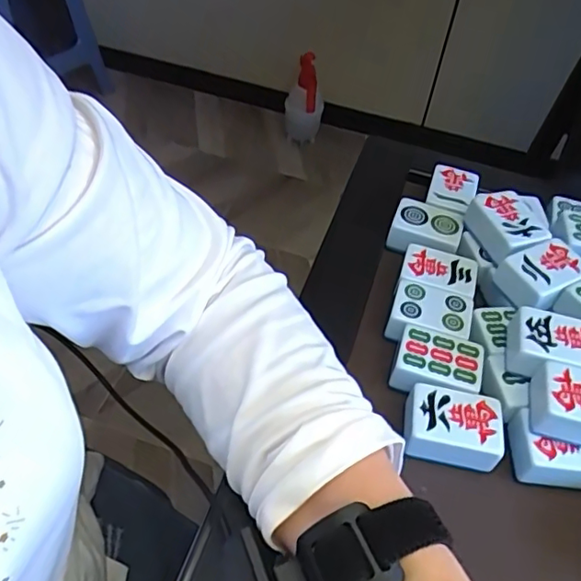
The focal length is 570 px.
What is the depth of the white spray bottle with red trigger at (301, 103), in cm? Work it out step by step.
Opposite edges: (313, 53), (294, 141)
Physical size ~ 25.8 cm
Size in pixels = sqrt((313 - 294)**2 + (141 - 53)**2) = 90 px
Distance from the camera = focal length * physical size / size in pixels = 570 * 25.8 / 90 = 163.4 cm
